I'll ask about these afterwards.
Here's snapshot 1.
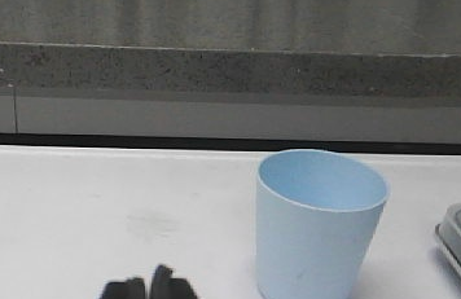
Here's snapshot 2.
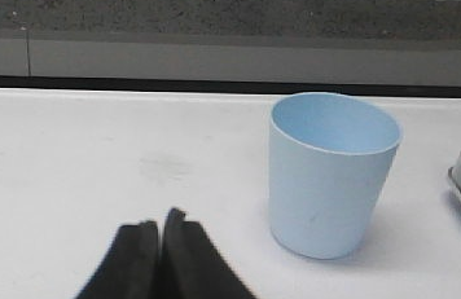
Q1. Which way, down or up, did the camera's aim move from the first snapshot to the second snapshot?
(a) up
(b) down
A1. (b)

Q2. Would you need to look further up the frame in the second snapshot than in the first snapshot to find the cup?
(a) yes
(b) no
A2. (a)

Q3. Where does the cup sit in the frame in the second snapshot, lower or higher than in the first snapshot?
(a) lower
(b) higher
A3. (b)

